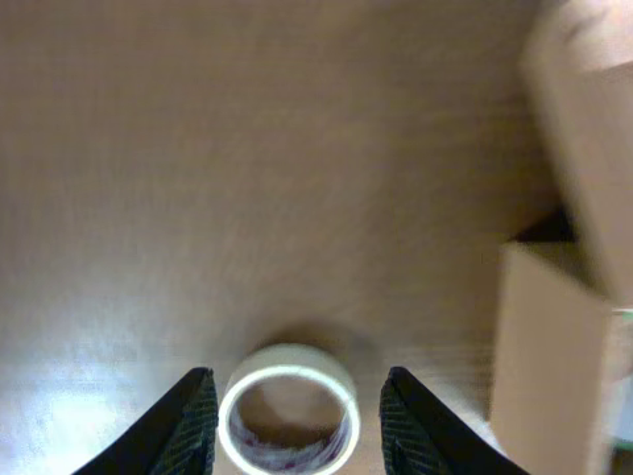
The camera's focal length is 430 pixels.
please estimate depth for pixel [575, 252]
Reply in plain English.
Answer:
It's 9.5in away.
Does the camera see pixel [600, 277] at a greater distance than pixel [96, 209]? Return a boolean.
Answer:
false
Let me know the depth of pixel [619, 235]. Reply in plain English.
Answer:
7.4in, roughly.
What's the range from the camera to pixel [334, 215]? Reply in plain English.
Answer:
Close to 10.2in.
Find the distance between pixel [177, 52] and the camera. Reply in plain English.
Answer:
Close to 9.2in.
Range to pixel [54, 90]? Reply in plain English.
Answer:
9.5in, roughly.
